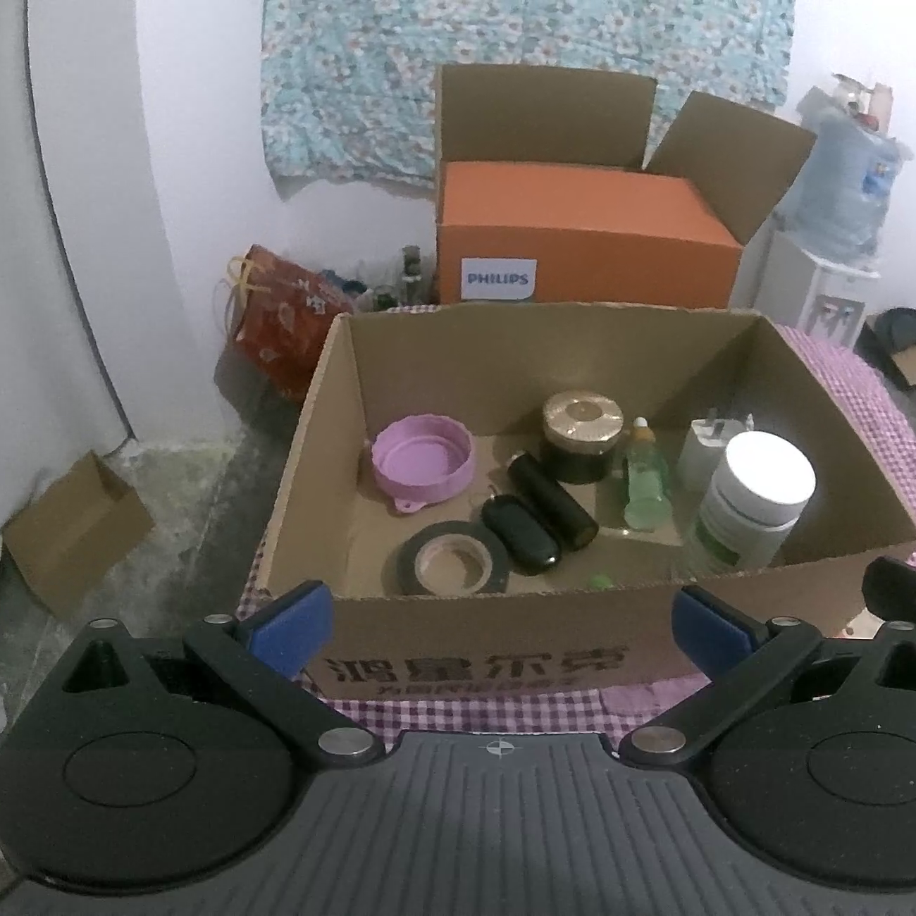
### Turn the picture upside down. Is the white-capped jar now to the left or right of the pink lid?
left

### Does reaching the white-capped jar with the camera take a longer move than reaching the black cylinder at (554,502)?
no

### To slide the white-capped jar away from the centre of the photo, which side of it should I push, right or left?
left

